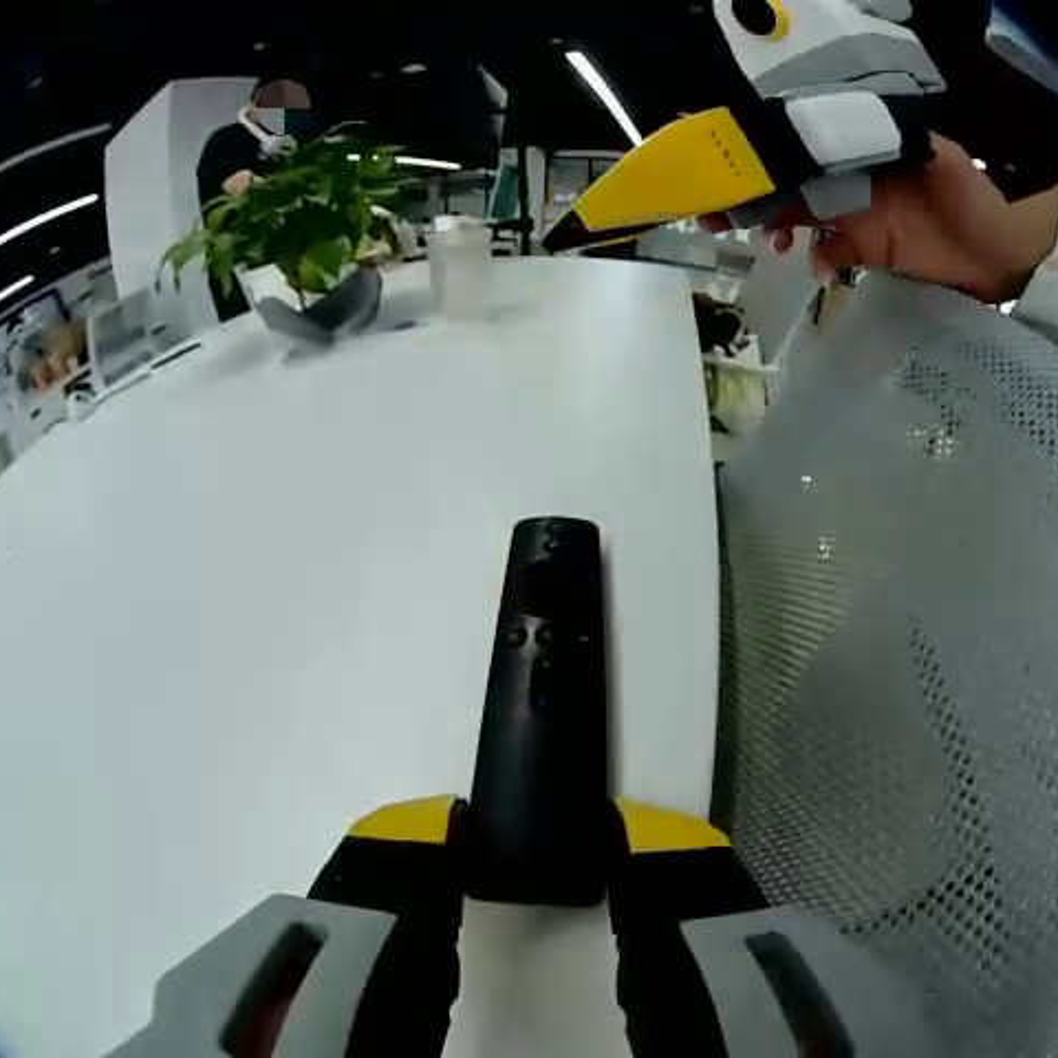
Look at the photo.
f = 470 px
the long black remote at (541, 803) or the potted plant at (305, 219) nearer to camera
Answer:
The long black remote
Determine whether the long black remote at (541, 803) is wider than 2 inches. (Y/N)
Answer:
N
